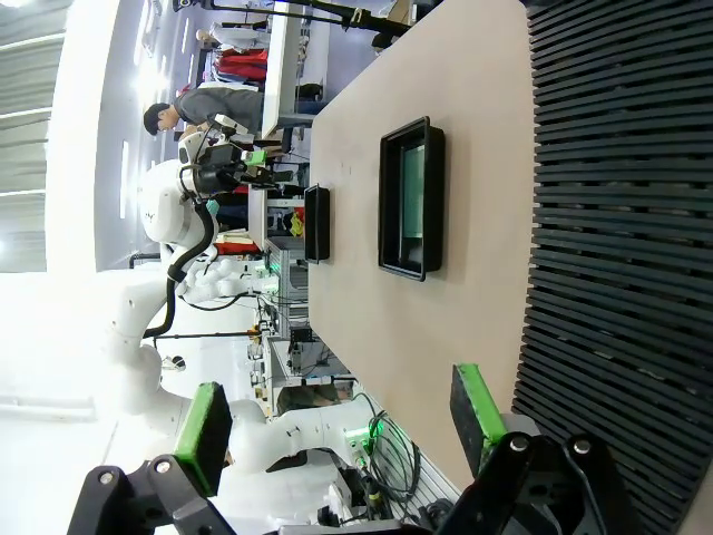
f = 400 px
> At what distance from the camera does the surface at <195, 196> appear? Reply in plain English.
The surface at <195, 196> appears at a camera distance of 72.4 centimeters.
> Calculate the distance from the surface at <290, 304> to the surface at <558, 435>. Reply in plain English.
The estimated distance from the surface at <558, 435> to the surface at <290, 304> is 253.2 centimeters.
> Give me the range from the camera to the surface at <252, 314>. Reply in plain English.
The estimated depth of the surface at <252, 314> from the camera is 333.7 centimeters.
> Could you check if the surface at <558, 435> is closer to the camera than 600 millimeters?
Yep.
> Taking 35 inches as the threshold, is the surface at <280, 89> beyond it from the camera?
Yep.
